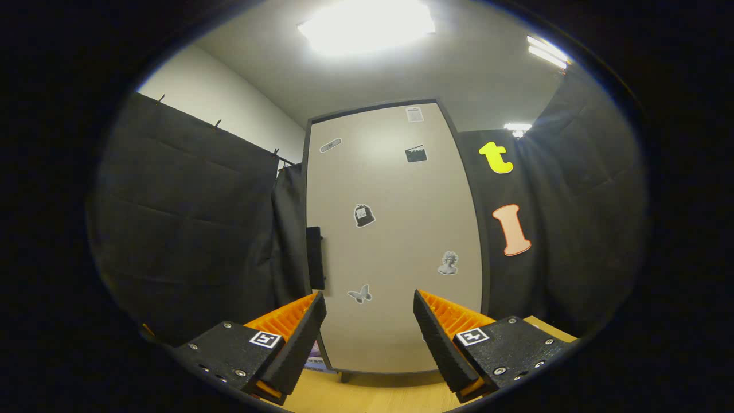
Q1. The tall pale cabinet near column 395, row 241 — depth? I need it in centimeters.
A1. 36.9 centimetres.

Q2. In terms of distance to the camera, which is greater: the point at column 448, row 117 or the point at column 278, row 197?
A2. The point at column 278, row 197.

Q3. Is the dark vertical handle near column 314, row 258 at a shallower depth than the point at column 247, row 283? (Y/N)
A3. Y.

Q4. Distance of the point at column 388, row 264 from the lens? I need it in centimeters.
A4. 36.8 centimetres.

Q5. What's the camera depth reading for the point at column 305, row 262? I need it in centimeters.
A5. 40.5 centimetres.

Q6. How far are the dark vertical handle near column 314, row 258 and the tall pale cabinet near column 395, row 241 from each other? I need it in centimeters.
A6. 18.0 centimetres.

